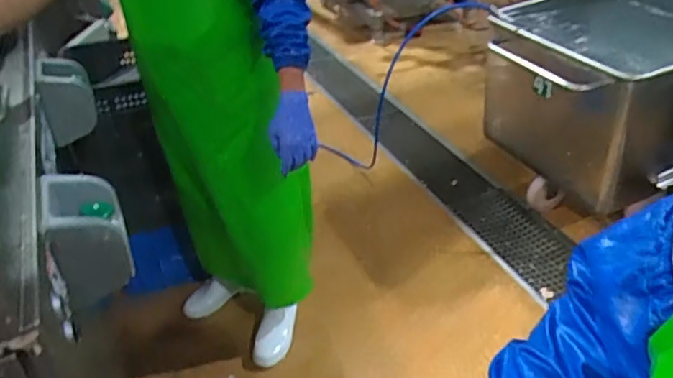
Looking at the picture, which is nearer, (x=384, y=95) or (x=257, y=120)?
(x=257, y=120)

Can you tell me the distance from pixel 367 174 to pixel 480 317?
83.1 cm

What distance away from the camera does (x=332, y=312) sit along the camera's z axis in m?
1.767

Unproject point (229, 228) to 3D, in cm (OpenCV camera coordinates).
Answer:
(-26.7, 9.9, 142.4)

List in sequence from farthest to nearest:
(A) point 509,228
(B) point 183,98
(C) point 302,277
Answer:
1. (A) point 509,228
2. (C) point 302,277
3. (B) point 183,98

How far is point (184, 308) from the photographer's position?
1.752 metres

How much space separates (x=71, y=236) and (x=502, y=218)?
5.240 feet

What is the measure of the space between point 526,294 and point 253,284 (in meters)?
0.823

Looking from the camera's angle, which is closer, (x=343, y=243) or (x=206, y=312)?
(x=206, y=312)

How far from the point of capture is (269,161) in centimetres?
133.5

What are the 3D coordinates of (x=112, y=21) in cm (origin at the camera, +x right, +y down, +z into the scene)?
(-81.9, -61.4, 210.1)

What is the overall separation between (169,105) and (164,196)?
1.735 ft

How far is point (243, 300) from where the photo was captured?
174.9 centimetres

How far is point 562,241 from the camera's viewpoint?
2.010 meters

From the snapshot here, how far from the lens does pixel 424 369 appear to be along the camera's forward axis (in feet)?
5.192

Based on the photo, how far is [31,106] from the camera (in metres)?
1.069

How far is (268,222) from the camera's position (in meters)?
1.419

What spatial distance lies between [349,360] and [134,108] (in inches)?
35.63

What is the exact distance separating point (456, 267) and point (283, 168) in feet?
3.052

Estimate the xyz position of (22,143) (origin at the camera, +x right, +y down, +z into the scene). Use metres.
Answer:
(-0.518, -0.075, 0.948)

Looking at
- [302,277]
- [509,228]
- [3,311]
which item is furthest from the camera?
[509,228]

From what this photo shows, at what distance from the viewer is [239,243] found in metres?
1.444

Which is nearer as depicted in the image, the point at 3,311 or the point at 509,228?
the point at 3,311
